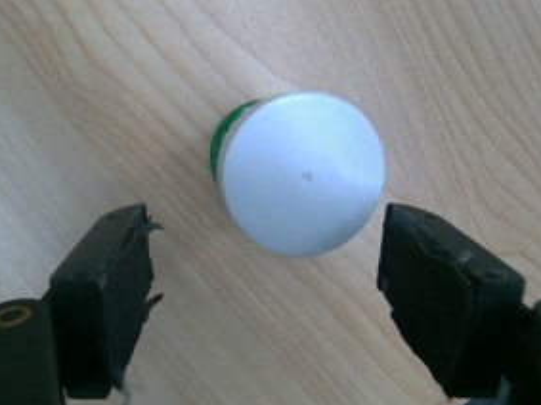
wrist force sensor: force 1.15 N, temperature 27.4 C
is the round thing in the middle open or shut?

it's shut, with its lid on.

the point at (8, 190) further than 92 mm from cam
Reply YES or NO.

YES.

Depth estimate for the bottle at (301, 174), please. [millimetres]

100 mm.

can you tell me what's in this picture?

a round container with a white lid and a bit of green on its side sits on a pale wood-grain surface, with two worn black gripper fingers on either side.

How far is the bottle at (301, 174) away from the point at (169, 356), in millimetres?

103 mm.

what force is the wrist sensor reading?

the wrist sensor reads 1.15 N.

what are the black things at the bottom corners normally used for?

gripping and picking things up

